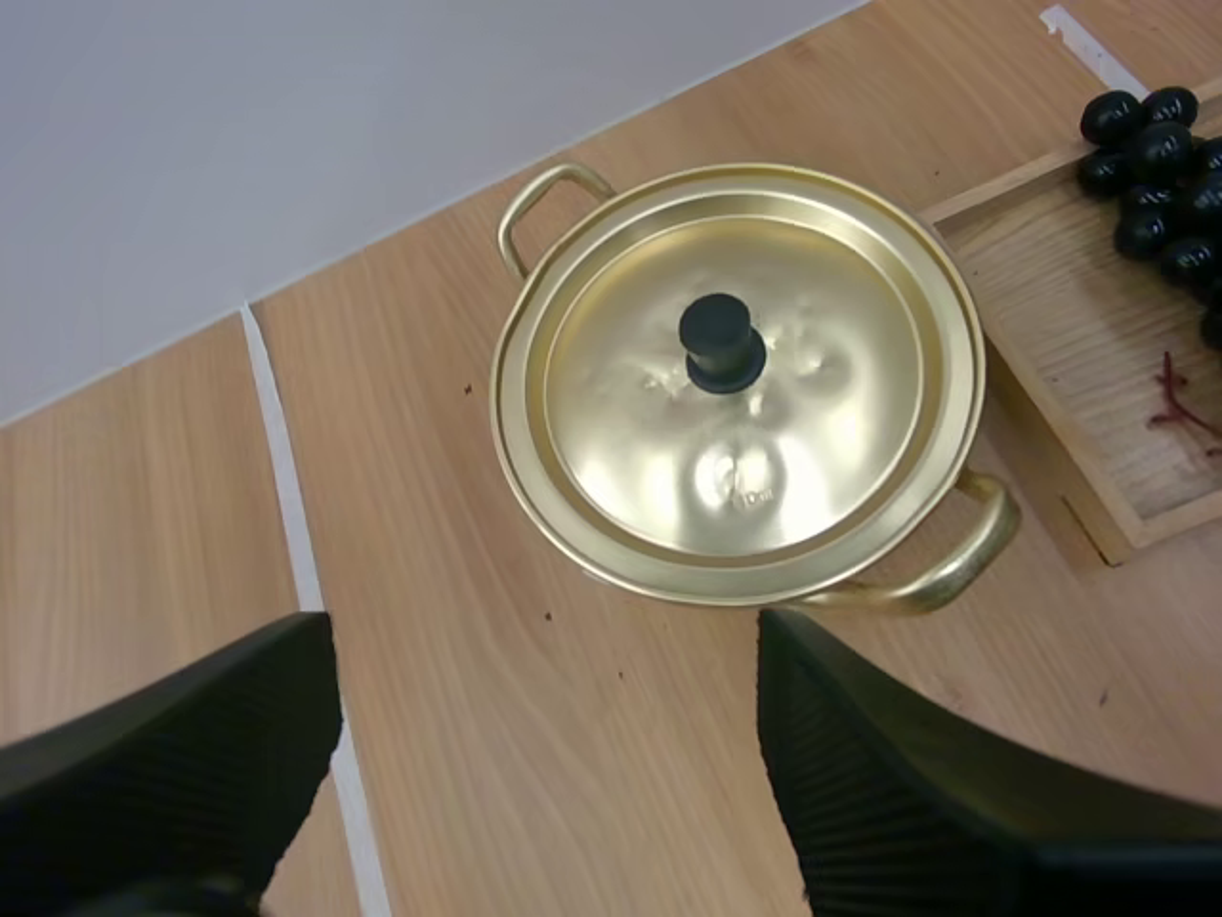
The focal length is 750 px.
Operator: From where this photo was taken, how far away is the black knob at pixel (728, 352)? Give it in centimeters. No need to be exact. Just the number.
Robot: 23
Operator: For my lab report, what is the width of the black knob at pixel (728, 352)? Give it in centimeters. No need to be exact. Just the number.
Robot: 2
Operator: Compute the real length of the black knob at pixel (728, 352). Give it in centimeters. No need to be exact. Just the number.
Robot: 3
